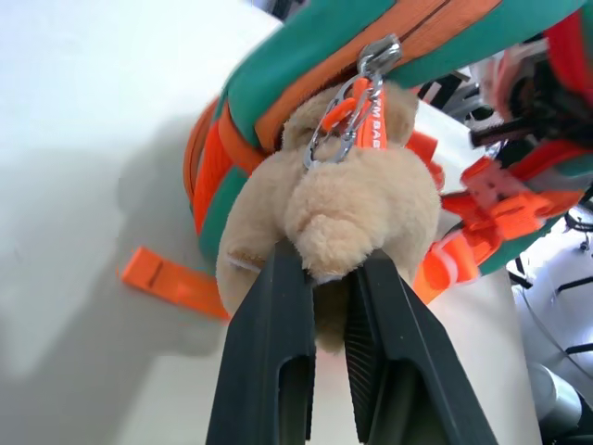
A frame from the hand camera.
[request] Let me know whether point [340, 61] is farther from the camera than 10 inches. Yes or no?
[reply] No.
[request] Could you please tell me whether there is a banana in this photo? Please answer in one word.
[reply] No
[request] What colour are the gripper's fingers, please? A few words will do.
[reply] Dark grey or black
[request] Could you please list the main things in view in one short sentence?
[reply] A plush charm with a metal clip and chain, a green and orange bag with straps, a white table and a gripper's two fingers are in view.
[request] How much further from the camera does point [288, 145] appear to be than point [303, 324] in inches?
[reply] 2.0 inches.
